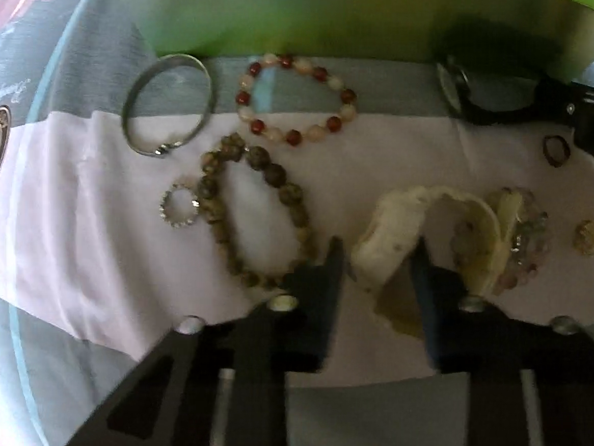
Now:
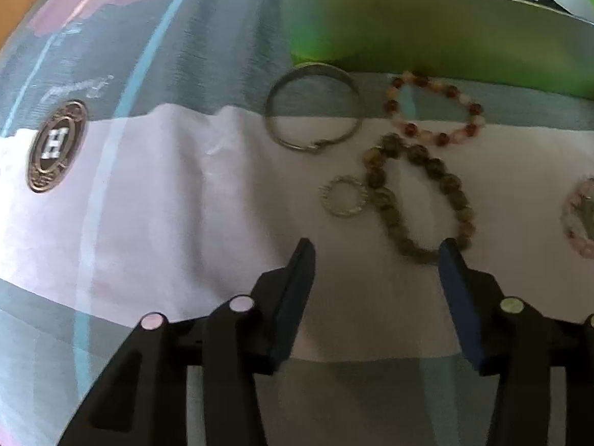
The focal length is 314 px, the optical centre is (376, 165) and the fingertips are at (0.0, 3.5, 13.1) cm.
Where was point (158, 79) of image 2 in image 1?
[54, 83]
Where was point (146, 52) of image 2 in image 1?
[55, 51]
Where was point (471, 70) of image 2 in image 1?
[361, 46]
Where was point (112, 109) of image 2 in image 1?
[26, 115]
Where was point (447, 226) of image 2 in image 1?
[284, 247]
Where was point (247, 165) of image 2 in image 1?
[100, 173]
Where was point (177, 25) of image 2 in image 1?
[80, 20]
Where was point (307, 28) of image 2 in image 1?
[150, 20]
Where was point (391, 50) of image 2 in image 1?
[260, 30]
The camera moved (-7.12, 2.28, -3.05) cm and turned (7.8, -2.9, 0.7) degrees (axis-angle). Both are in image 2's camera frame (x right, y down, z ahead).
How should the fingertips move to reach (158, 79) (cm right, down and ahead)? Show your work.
In image 1: (54, 83)
Lens distortion: too large to triangulate
Depth ≈ 17.9 cm
Right of the camera ≈ -15.6 cm
Down from the camera ≈ -6.2 cm
From the fingertips = (right, down, depth) − fingertips = (-15.6, -6.2, 17.9) − (0.0, 3.5, 13.1) = (-15.6, -9.7, 4.8) cm
Between the fingers? no
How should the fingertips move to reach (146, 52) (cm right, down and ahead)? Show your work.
In image 1: (55, 51)
Lens distortion: too large to triangulate
Depth ≈ 19.1 cm
Right of the camera ≈ -18.5 cm
Down from the camera ≈ -9.2 cm
From the fingertips = (right, down, depth) − fingertips = (-18.5, -9.2, 19.1) − (0.0, 3.5, 13.1) = (-18.5, -12.7, 6.0) cm
Between the fingers? no
